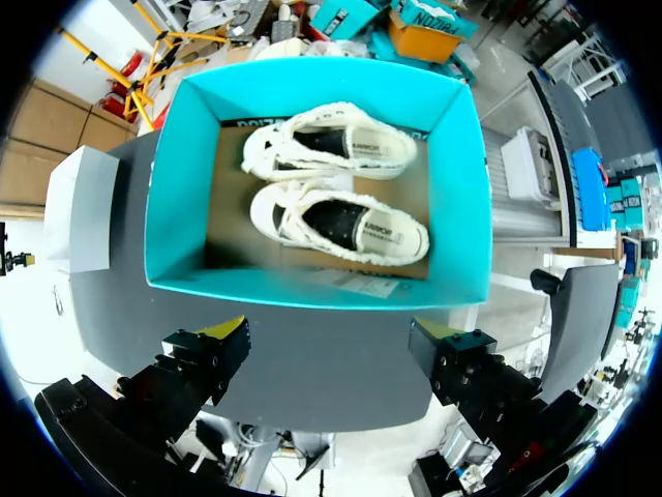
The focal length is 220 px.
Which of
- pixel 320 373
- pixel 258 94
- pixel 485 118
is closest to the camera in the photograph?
pixel 258 94

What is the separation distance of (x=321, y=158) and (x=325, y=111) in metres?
0.07

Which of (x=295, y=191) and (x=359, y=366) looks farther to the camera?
(x=359, y=366)

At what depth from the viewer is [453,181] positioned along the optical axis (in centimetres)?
26.9

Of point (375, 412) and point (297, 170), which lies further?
point (375, 412)

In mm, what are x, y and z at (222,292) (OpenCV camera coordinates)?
(-111, 48, 202)

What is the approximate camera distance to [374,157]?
307 millimetres

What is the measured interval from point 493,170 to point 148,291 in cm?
184.5

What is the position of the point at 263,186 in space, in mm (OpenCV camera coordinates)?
(-111, -96, 339)

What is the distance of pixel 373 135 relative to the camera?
291mm

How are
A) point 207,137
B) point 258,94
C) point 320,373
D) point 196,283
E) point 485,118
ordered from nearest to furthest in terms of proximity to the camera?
1. point 196,283
2. point 258,94
3. point 207,137
4. point 320,373
5. point 485,118

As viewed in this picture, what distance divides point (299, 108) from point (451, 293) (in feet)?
1.12

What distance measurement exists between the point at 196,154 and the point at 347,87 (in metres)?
0.25

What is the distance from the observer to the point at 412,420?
0.36 metres

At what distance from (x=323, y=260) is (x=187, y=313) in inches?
11.40

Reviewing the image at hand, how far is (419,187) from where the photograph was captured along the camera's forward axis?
1.121ft

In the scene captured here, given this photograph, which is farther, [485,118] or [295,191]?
[485,118]

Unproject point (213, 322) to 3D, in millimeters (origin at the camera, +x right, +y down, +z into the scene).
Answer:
(-219, 143, 349)

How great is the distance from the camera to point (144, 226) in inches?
13.53

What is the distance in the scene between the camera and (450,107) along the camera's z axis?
24.2 cm

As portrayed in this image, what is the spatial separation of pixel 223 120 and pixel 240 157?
0.08m

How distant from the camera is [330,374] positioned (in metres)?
0.35

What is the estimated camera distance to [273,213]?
287 mm
